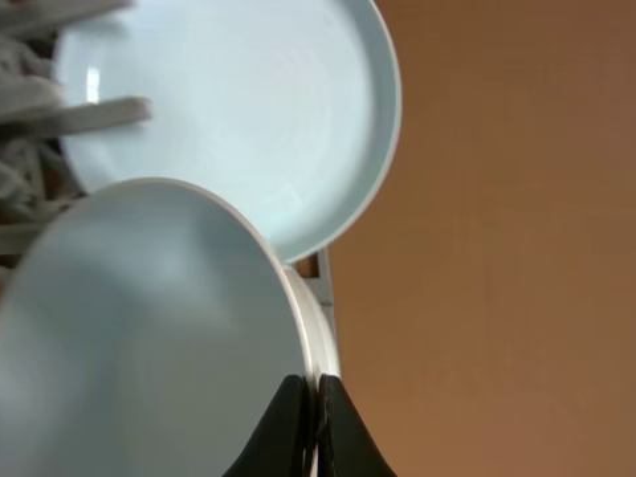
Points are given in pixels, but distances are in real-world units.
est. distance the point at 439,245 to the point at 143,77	31.9 centimeters
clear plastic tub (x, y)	clear plastic tub not visible
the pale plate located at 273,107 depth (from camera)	25.2 centimeters
